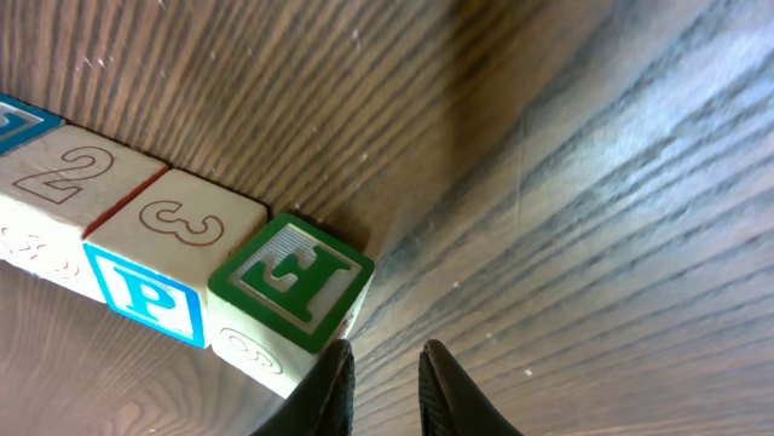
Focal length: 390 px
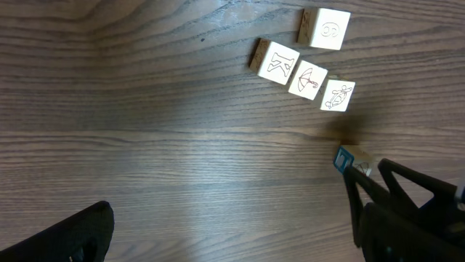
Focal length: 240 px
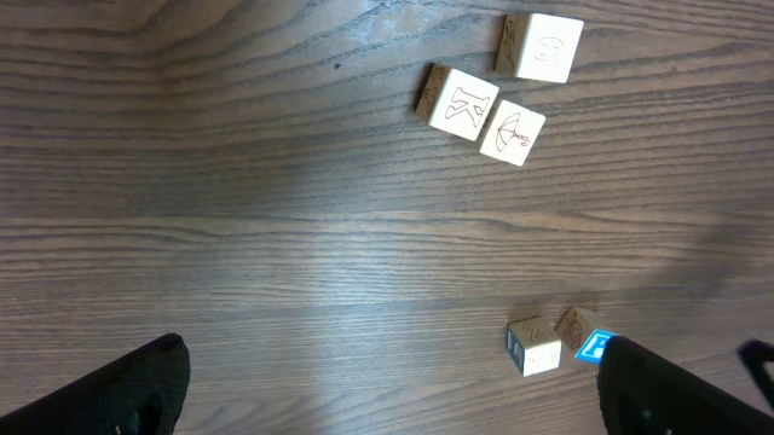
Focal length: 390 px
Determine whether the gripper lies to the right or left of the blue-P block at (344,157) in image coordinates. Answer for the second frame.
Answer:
left
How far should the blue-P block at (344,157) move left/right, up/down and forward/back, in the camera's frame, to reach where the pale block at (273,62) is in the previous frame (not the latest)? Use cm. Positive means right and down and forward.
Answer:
-9.9, -8.9, -8.0
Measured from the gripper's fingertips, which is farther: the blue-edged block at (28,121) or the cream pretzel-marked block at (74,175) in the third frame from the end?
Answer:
blue-edged block
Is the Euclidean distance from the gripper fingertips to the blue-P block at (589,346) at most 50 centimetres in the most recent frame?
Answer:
Yep.
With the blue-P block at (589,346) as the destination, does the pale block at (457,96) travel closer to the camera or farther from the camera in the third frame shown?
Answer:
farther
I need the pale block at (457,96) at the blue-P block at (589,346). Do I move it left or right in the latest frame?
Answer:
right
